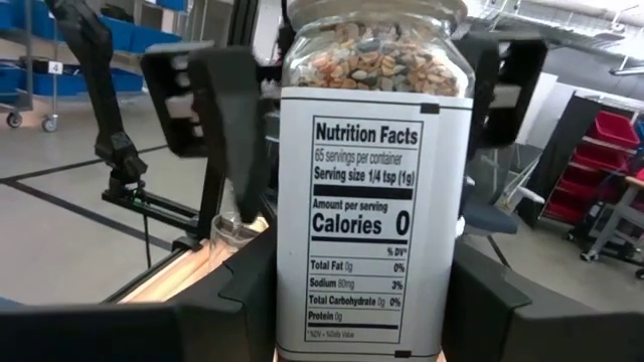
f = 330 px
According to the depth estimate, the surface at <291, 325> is 0.08 meters from the camera.
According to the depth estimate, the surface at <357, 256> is 0.08 meters from the camera.
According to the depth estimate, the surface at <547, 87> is 4.09 meters from the camera.
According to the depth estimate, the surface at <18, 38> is 3.13 meters from the camera.
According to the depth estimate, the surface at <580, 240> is 4.02 meters from the camera.
